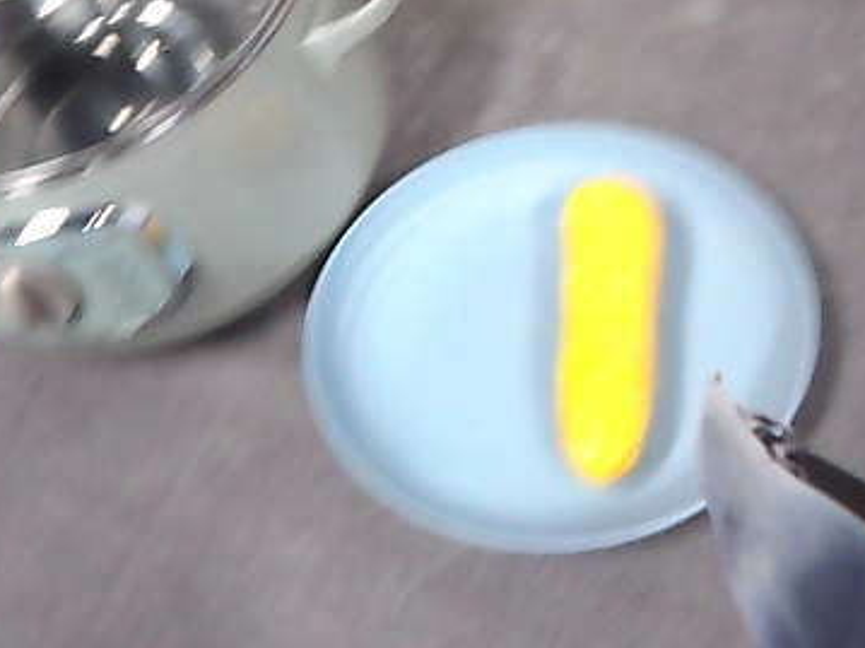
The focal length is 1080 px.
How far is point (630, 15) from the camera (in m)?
0.552
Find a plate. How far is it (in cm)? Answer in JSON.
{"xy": [427, 333], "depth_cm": 46.5}
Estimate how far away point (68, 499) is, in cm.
47.1
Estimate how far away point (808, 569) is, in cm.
10.9
